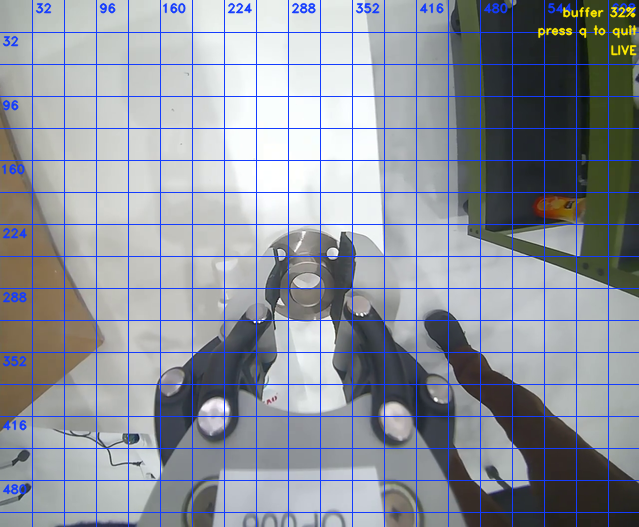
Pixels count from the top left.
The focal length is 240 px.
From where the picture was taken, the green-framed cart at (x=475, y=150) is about 58.1 centimeters away.
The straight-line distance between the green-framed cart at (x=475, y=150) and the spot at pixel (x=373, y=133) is 60.0 centimeters.
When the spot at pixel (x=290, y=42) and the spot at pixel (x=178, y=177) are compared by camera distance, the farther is the spot at pixel (x=178, y=177).
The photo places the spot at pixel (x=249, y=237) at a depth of 16.7 centimeters.
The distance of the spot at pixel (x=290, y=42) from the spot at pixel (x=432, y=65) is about 74.7 centimeters.
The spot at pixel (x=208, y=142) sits 15.1 centimeters from the camera.
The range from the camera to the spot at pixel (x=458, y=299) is 84.3 centimeters.
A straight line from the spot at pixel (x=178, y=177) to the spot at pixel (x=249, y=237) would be 6.1 centimeters long.
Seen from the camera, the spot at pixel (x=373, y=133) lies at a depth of 14.7 centimeters.
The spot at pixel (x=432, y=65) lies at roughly 64.7 centimeters from the camera.
